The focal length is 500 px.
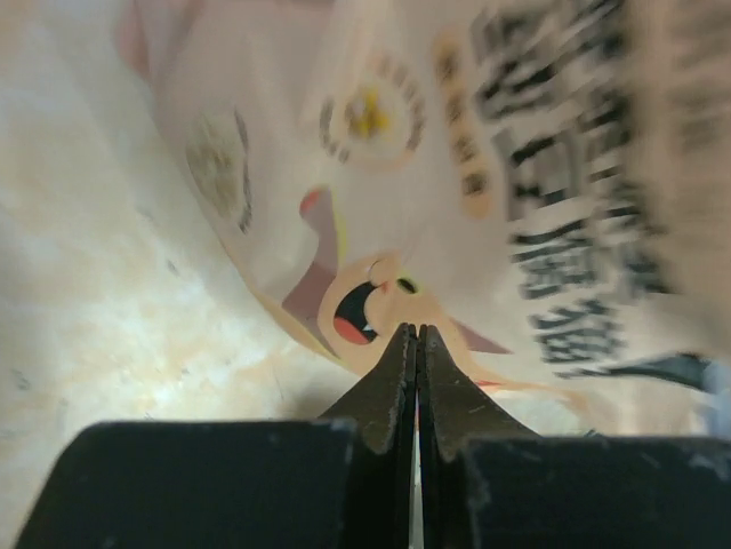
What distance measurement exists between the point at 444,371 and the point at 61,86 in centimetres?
20.8

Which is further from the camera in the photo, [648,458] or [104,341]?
[104,341]

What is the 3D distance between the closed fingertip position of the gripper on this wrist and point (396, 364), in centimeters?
4.0

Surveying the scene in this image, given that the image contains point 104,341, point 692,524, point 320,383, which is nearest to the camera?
point 692,524

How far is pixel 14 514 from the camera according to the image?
0.25m

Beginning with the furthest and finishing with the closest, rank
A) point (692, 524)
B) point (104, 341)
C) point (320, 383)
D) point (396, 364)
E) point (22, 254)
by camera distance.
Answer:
1. point (320, 383)
2. point (104, 341)
3. point (22, 254)
4. point (396, 364)
5. point (692, 524)

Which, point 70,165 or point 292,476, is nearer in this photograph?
point 292,476

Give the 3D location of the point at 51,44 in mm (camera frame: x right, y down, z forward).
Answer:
(-127, -94, 214)

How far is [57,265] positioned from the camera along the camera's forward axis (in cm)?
23.2

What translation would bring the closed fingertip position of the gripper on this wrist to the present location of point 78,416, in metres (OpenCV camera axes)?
(-0.152, 0.049, 0.101)

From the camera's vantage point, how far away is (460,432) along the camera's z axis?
7.2cm

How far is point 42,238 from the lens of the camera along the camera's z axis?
0.23 metres

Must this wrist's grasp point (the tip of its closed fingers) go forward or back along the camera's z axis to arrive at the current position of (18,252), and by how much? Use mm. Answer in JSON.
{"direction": "forward", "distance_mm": 76}

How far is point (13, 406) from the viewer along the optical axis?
23.6 cm

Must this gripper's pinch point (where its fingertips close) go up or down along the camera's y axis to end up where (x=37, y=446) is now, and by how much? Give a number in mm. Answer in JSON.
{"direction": "down", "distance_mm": 60}

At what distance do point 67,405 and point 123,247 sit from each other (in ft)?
0.26

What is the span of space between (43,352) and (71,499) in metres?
0.24

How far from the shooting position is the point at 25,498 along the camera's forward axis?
24.6 centimetres

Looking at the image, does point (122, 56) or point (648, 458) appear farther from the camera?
point (122, 56)

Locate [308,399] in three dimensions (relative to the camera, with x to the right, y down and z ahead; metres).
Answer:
(-0.034, 0.077, 0.310)

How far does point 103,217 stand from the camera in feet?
0.78

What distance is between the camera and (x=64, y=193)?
0.23 m

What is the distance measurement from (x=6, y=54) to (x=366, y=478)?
241mm

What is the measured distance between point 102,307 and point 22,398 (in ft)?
0.17

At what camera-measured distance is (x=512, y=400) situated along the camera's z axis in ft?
1.33

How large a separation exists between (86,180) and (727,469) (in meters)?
0.25

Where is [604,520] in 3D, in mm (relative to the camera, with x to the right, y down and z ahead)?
(14, 15, 28)
